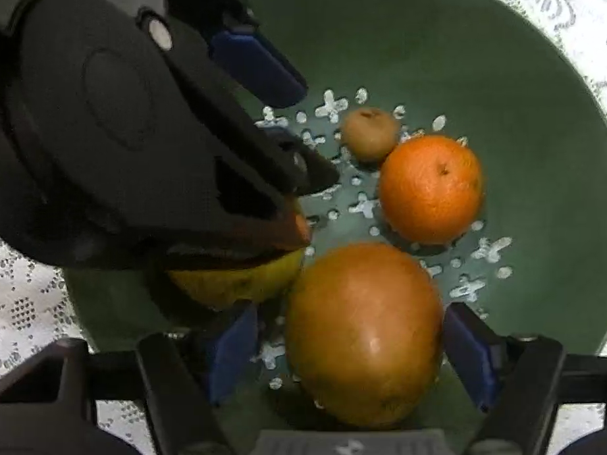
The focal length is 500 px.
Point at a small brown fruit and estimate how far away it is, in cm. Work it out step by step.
Pixel: (370, 133)
Endpoints: (350, 155), (386, 111)
Span in the image = √((386 - 350)² + (155 - 111)²) = 57 px
True span ≈ 2.7 cm
Depth = focal length × true span / span in the image = 500 × 2.7 / 57 = 23.7 cm
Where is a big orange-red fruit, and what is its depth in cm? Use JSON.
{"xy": [365, 332], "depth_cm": 12.7}
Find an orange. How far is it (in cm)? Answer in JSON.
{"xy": [430, 189], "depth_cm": 20.0}
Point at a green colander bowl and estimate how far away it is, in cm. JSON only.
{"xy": [524, 95], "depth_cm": 19.7}
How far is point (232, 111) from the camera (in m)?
0.109
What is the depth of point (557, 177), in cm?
19.1
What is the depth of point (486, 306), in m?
0.212
